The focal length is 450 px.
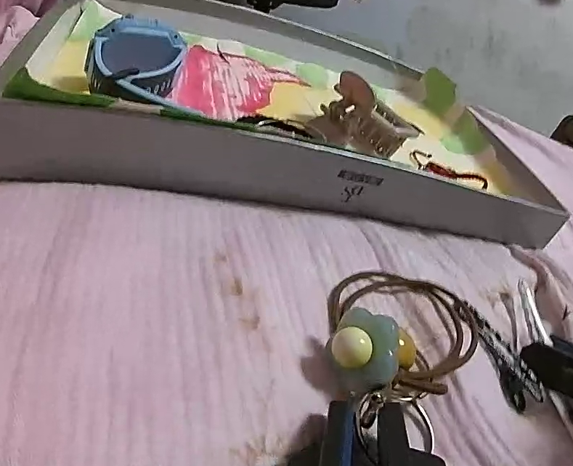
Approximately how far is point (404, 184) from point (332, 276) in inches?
2.81

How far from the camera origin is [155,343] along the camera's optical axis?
10.8cm

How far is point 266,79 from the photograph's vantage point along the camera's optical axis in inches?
12.78

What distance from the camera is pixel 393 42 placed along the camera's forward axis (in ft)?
6.858

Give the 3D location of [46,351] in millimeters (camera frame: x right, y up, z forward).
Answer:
(-59, -25, 94)

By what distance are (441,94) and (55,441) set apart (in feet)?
1.431

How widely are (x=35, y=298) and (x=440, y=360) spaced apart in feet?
0.439

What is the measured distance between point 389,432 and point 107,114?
13.9 cm

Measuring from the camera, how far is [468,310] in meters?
0.175

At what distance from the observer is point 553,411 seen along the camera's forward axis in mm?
152

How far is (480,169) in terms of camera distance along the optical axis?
0.349m

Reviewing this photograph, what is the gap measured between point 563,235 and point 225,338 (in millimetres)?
329

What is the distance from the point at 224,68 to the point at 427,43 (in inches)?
83.52

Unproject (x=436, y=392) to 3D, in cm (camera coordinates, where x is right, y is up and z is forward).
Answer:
(4.8, -5.1, 13.2)

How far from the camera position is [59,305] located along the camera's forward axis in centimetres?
10.8

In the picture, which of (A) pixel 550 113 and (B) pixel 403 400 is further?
(A) pixel 550 113

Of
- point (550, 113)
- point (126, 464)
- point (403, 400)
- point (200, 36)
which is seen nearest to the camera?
point (126, 464)

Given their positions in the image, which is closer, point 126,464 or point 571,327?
point 126,464

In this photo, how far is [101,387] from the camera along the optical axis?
91 mm

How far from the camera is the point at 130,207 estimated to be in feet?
0.519

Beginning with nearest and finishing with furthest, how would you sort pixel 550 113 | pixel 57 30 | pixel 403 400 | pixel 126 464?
1. pixel 126 464
2. pixel 403 400
3. pixel 57 30
4. pixel 550 113

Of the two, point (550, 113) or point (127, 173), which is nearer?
point (127, 173)

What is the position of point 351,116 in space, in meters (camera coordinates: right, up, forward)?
(0.036, 0.069, 0.257)
